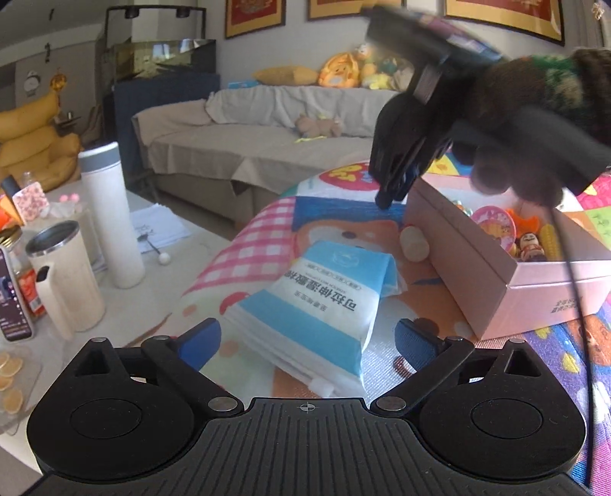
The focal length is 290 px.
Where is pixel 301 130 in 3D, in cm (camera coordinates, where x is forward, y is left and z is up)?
(136.5, 2.5, 61.8)

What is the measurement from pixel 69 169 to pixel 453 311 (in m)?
1.862

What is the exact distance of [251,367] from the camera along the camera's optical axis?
16.7 centimetres

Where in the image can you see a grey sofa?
(290, 115)

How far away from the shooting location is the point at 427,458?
0.135ft

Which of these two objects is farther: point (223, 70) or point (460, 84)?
point (223, 70)

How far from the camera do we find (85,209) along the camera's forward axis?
1.238ft

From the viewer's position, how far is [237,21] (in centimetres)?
178.9

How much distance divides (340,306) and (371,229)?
192 mm

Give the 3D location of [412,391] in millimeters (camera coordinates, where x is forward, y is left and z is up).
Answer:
(65, -28, -36)

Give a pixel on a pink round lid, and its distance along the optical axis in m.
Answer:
(492,225), 0.256 m

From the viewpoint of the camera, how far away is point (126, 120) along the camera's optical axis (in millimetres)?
1635

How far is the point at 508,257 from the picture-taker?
154mm

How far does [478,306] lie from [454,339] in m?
0.117

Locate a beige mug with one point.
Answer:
[65, 275]

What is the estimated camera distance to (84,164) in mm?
291

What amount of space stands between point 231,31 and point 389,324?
2678mm

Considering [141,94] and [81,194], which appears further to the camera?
[141,94]

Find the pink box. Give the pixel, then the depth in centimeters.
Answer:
(497, 279), 16.4 centimeters

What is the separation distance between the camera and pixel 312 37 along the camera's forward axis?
1.544m

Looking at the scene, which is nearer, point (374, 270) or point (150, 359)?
point (150, 359)

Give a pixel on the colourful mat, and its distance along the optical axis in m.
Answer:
(244, 252), 0.290 m

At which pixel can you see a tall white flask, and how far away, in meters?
(111, 213), 0.342 meters
